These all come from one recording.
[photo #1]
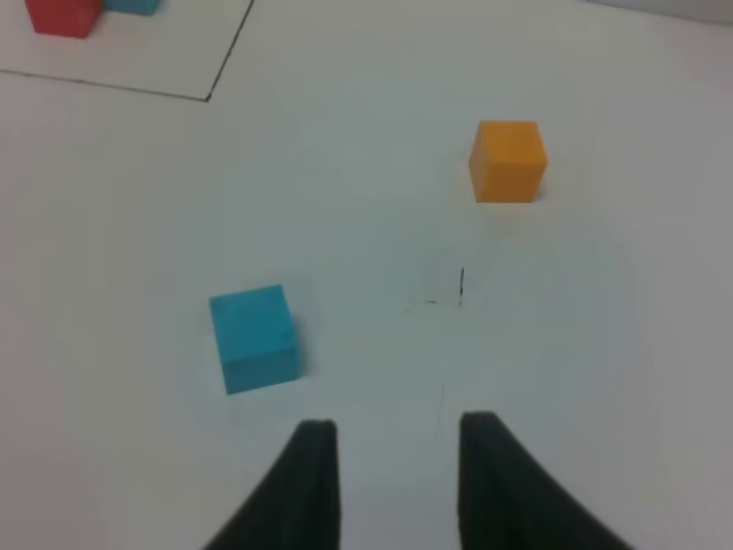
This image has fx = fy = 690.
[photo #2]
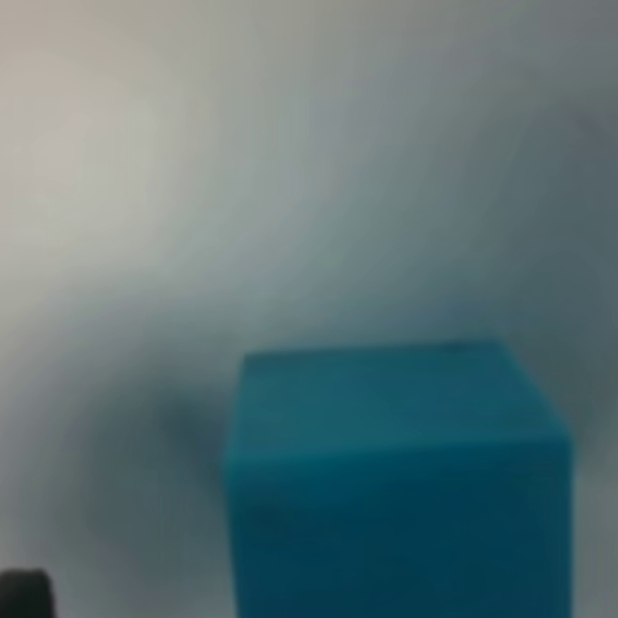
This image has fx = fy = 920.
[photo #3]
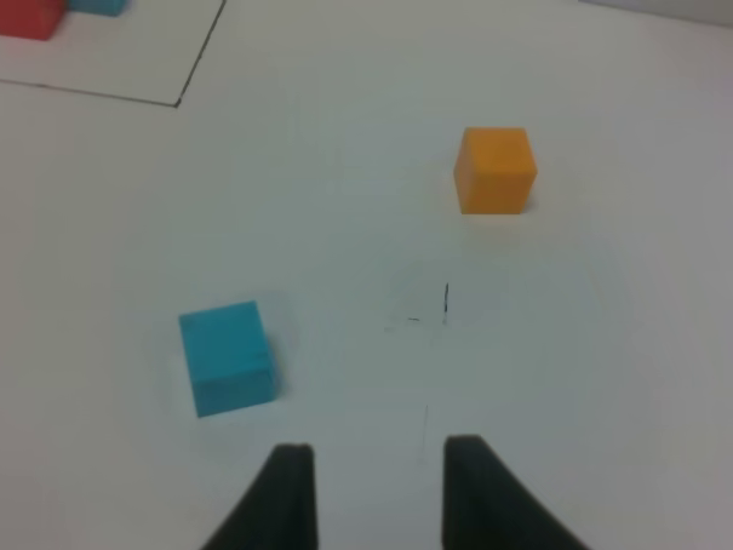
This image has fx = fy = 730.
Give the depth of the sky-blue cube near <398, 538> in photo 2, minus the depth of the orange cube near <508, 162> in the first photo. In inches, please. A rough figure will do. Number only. -14
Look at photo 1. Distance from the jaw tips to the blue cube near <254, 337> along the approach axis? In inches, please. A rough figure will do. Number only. 9
